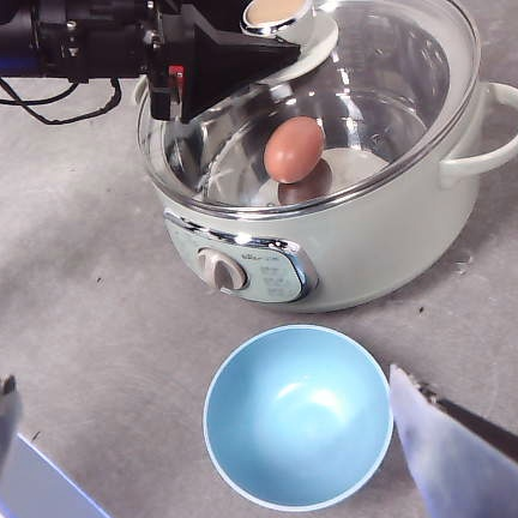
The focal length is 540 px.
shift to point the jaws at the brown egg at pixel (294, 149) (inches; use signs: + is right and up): (2.6, 0.8)
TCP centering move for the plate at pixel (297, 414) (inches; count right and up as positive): (2.5, -6.0)
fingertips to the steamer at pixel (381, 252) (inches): 9.9
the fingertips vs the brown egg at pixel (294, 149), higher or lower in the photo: lower
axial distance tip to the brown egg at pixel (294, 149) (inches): 12.4
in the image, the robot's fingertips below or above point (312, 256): below
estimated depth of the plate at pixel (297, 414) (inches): 15.1
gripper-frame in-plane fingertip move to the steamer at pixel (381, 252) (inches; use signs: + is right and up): (4.4, -1.4)
